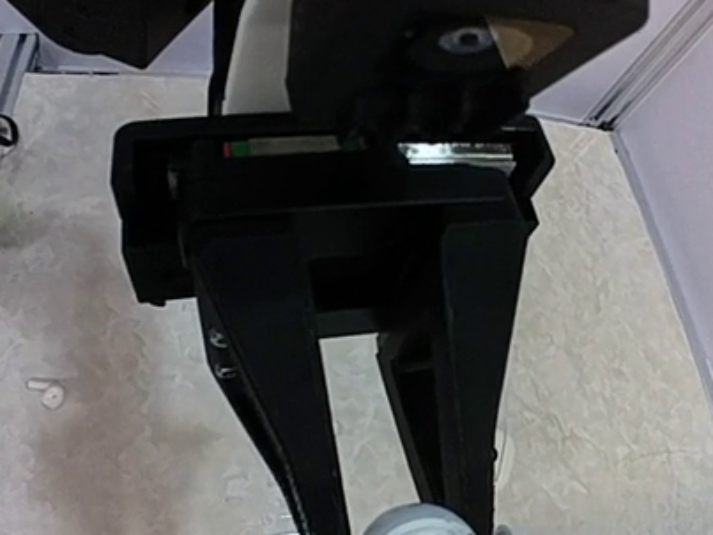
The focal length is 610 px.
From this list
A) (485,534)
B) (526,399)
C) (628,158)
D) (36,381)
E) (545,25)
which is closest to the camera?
(545,25)

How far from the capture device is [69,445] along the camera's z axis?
1.262ft

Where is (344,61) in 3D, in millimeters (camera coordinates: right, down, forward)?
(-2, -26, 73)

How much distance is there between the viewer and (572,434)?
0.50 meters

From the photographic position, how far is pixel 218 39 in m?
0.17

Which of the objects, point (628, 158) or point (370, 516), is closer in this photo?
point (370, 516)

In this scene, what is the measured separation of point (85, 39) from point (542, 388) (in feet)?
1.53

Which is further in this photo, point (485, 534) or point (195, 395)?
point (195, 395)

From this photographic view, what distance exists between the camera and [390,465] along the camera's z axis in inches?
17.61

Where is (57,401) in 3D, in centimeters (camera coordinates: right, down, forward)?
(-21.8, 9.3, 39.5)

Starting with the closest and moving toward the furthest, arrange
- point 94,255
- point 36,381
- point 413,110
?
point 413,110 < point 36,381 < point 94,255

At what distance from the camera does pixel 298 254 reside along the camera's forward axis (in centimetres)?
11.5

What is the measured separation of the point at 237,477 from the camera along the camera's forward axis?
1.345 feet

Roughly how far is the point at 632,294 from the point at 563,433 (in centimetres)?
20.1

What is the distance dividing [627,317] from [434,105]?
1.910ft

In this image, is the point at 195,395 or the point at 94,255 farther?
the point at 94,255

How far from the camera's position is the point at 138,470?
1.286 feet

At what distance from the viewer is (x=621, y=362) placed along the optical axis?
563mm

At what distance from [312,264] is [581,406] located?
1.476ft

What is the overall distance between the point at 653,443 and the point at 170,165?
21.82 inches

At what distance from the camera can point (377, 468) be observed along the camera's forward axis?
44.3cm

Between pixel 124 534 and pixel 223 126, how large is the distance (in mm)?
346

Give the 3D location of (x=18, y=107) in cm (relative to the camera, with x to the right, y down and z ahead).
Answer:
(-32.4, -15.3, 50.4)
